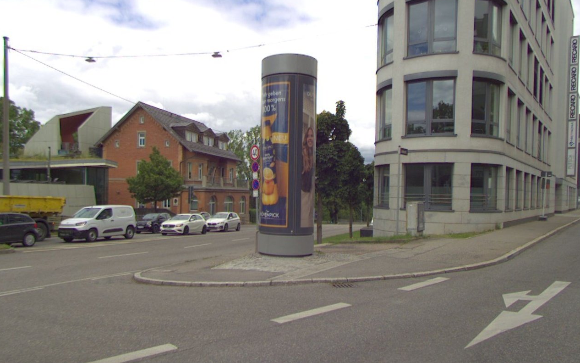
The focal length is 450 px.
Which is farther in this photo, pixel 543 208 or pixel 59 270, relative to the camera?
pixel 543 208

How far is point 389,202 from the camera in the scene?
2171cm

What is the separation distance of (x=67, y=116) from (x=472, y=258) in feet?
171

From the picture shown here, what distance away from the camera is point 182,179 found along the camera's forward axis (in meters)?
42.7

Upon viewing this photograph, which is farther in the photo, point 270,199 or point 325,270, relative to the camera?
point 270,199

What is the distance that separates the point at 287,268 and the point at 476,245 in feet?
20.4

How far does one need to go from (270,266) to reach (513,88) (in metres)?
18.6

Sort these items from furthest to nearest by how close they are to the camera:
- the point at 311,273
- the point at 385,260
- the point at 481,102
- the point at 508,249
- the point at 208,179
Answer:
the point at 208,179
the point at 481,102
the point at 508,249
the point at 385,260
the point at 311,273

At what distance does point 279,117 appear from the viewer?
11165 millimetres

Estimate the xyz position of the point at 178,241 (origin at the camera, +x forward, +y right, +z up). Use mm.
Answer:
(23850, -5970, -3053)

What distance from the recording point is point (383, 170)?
2236 centimetres

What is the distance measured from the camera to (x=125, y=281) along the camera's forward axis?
34.8ft

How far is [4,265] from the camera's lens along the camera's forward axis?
1288cm

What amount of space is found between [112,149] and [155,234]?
2775 centimetres

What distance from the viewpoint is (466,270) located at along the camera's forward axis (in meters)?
9.50

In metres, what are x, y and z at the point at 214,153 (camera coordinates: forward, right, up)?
(53.80, -9.01, 3.22)

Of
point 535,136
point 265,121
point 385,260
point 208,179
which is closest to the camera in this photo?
point 385,260

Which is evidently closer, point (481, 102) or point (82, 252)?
point (82, 252)

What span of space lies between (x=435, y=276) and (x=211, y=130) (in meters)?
50.0

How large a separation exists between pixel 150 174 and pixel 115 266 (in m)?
27.9

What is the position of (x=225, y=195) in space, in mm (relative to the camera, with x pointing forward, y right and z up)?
(53858, -7733, -1570)

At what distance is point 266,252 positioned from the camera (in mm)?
11329

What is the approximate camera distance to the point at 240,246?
2317 cm
